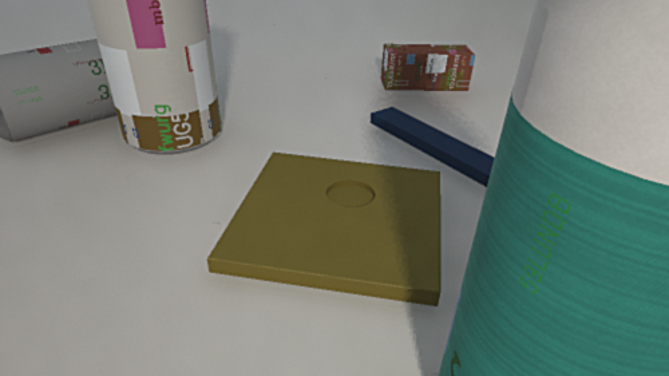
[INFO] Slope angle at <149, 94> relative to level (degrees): 90 deg
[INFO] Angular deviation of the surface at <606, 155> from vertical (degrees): 0 deg
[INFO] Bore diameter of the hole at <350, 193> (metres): 0.028 meters
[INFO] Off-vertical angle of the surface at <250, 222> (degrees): 90 deg
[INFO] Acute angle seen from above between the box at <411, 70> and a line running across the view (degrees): 3 deg
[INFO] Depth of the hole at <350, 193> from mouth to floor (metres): 0.004 meters
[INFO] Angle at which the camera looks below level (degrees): 33 deg
